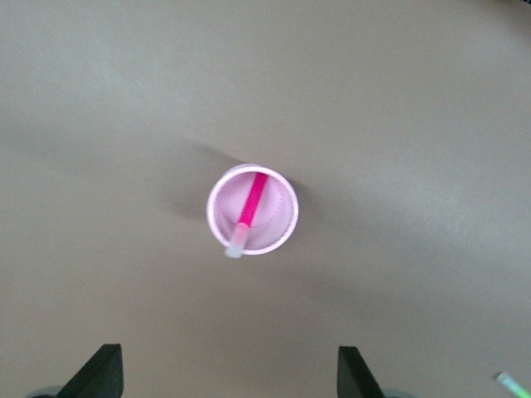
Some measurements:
Relative to where the hand is now, is the pink cup left or right? Reply in plain English.
Relative to the end effector, the pink cup falls on the right.
In 3D, how far are the fingertips from the pink marker at <235, 249> in cm? Reply in plain English.
The pink marker at <235, 249> lies roughly 20.8 cm from the fingertips.
If the end effector travels 40 cm straight along where it's pointed, does it stop short of the pink cup? Reply YES or NO.
NO
